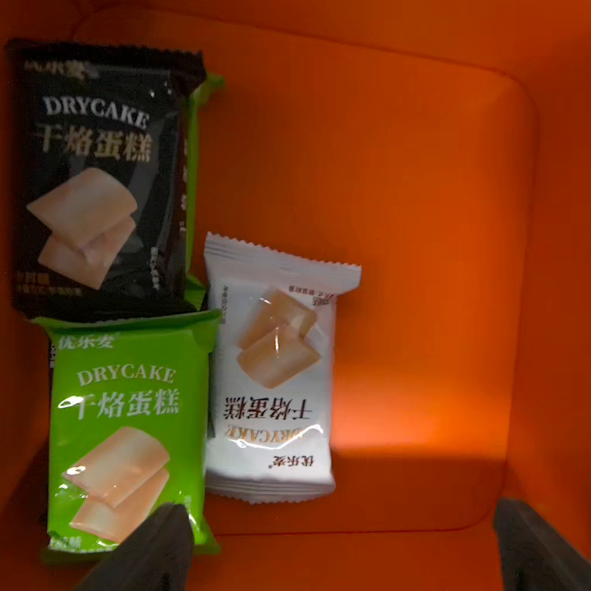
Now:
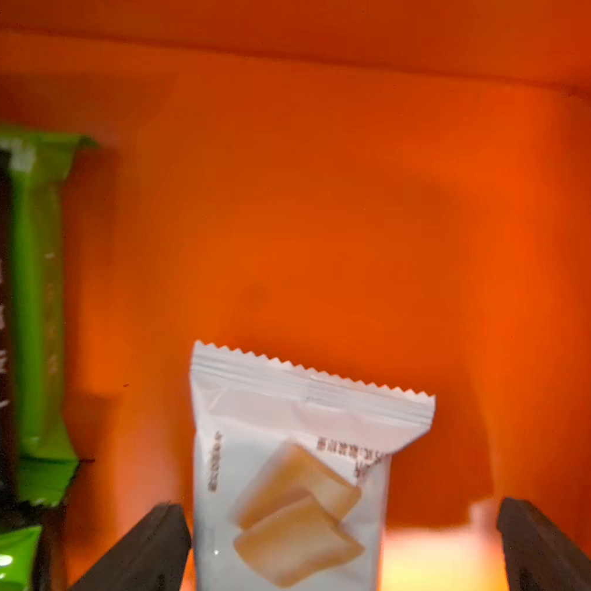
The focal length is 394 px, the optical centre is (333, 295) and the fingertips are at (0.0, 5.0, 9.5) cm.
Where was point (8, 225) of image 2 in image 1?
[187, 124]
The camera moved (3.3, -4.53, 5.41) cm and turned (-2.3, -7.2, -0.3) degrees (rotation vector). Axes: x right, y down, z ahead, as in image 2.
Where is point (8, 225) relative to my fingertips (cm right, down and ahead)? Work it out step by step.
In image 1: (187, 124)
Lens distortion: small
With the camera's turn undone = (187, 124) rotated by (2.3, 7.2, 0.3) degrees = (240, 111)
Shift in x = 240 - 8 = 232 px
Pixels from centre = 240 - 333 = -93 px
Depth = (focal length * move right - pixels from centre * move ahead) / shift = (394 * 3.3 - (-93) * 5.41) / 232 = (1300.2 - (-503.13)) / 232 = 1803.33 / 232 = 7.8 cm
Right of the camera = (x - centre x) * depth / focal length = (8 - 333) * 7.8 / 394 = -6.4 cm
Down from the camera = (y - centre y) * depth / focal length = (225 - 295) * 7.8 / 394 = -1.4 cm
Offset = (right, down, depth) - fingertips = (-6.4, -1.4, 7.8) - (0.0, 5.0, 9.5) = (-6.4, -6.4, -1.7) cm
Between the fingers? no
